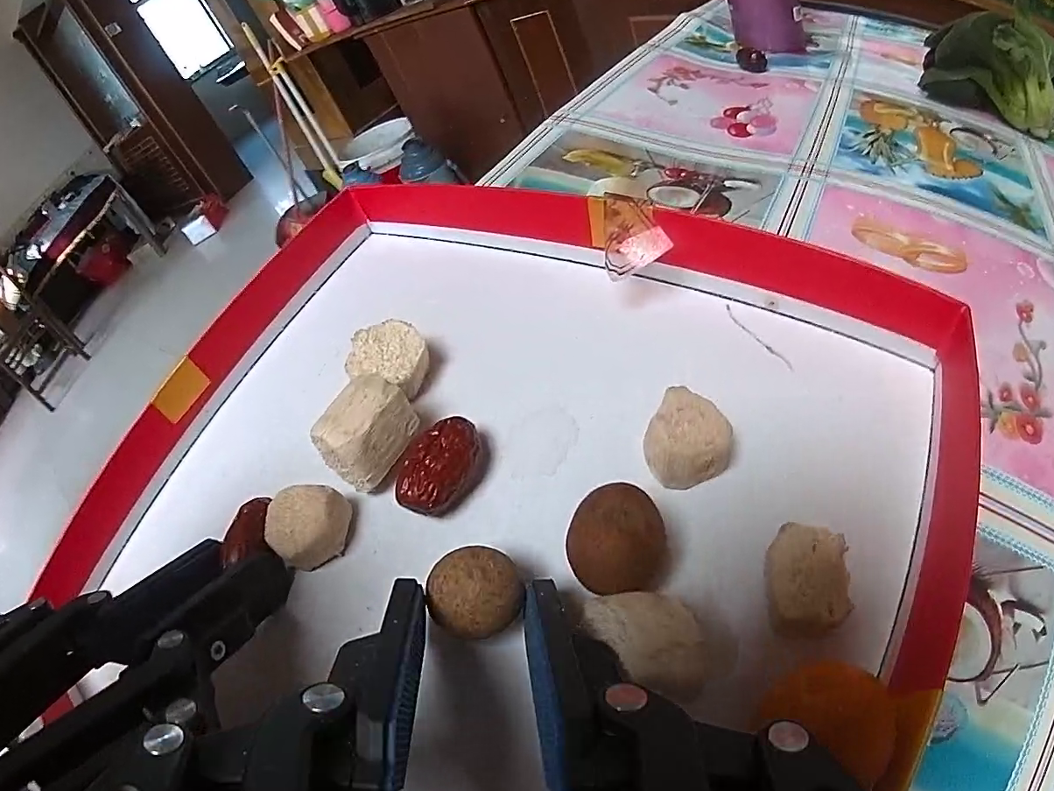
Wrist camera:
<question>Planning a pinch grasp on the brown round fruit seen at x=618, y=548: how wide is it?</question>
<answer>22mm</answer>
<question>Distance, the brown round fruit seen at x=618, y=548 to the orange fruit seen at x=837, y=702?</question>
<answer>57mm</answer>
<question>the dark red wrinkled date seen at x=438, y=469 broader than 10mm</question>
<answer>yep</answer>
